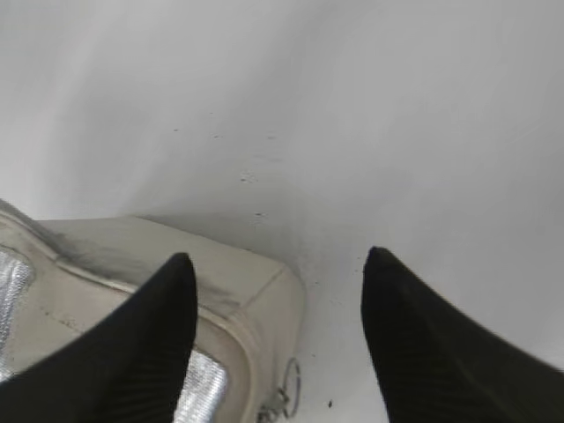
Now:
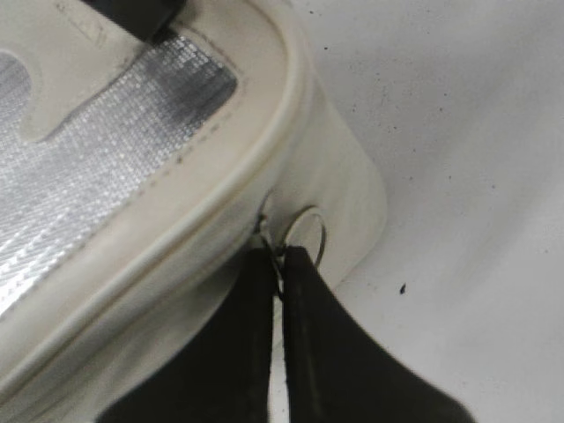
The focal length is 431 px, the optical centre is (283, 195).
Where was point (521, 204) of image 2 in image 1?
hidden
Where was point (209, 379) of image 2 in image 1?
on the gripper
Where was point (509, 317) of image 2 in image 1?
out of view
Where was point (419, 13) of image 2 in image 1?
[330, 243]
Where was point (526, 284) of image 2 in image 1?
out of view
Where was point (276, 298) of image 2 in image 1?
on the gripper
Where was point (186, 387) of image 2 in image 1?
on the gripper
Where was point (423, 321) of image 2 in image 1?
out of view
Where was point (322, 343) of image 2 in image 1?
on the gripper
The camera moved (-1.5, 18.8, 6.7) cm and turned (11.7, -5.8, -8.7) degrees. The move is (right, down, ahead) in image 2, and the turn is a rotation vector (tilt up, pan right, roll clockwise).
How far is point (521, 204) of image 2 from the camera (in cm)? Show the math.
Same point in image 1: hidden, so can't triangulate
Estimated depth: about 18.0 cm
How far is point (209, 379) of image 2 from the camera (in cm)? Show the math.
Same point in image 1: it moves with the camera, so can't triangulate
Estimated depth: about 6.5 cm
